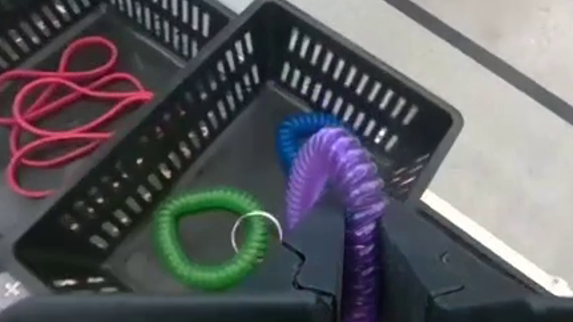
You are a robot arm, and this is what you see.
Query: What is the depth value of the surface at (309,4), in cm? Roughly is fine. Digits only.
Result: 152
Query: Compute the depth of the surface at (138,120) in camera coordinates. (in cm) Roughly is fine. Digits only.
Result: 18
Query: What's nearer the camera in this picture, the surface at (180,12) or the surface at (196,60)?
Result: surface at (196,60)
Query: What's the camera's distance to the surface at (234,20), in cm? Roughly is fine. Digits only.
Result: 20
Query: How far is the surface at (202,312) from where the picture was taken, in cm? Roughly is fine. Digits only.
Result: 4
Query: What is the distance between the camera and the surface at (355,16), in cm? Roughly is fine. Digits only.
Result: 151
